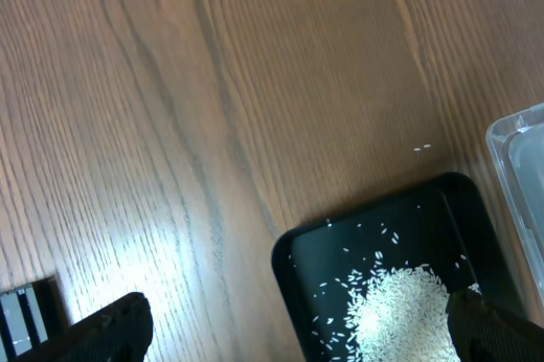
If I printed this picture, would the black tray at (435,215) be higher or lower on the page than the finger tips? Higher.
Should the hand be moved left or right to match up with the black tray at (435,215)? Right.
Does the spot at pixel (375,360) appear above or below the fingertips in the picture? Below.
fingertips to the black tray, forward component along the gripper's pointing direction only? Approximately 20.7cm.
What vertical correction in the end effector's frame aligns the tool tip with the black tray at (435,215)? 9.1cm down.
